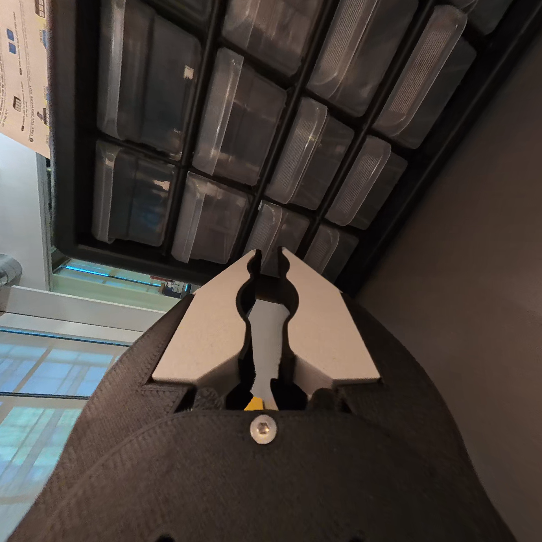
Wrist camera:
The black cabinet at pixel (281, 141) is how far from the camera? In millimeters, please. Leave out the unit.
131
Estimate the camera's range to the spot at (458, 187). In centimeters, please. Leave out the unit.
14.0
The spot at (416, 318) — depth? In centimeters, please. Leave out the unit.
14.3
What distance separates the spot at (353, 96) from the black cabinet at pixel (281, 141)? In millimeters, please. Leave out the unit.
46
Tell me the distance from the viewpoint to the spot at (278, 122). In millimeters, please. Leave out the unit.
128
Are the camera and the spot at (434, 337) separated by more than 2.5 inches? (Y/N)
Y
